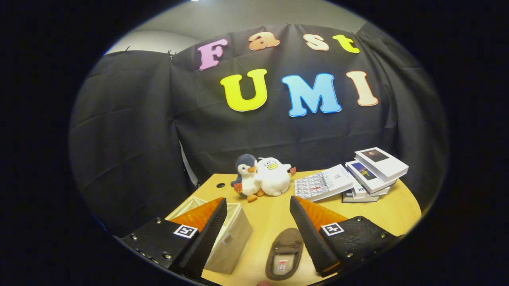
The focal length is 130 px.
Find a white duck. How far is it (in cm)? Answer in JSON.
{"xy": [273, 176], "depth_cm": 55.5}
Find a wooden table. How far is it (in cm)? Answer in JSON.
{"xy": [274, 214], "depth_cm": 45.0}
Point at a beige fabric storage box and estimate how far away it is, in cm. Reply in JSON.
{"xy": [231, 238], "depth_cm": 24.6}
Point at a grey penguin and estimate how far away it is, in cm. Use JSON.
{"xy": [245, 174], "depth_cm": 56.2}
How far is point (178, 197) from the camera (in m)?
0.865
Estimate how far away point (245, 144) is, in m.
0.897
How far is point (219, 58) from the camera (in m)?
0.746
